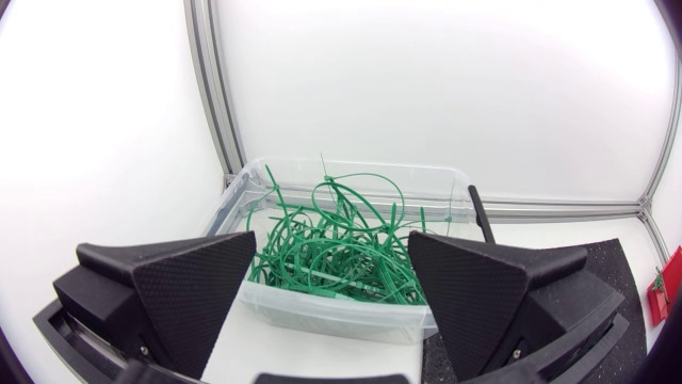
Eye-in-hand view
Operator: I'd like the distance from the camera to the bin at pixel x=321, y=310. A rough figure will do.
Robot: about 15 centimeters
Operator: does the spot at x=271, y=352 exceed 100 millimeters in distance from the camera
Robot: yes
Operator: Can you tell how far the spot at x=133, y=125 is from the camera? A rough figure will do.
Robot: about 24 centimeters
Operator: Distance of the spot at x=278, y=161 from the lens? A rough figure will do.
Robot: about 31 centimeters
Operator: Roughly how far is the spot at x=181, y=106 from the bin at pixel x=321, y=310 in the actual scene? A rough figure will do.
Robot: about 35 centimeters
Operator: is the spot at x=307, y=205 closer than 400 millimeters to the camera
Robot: yes
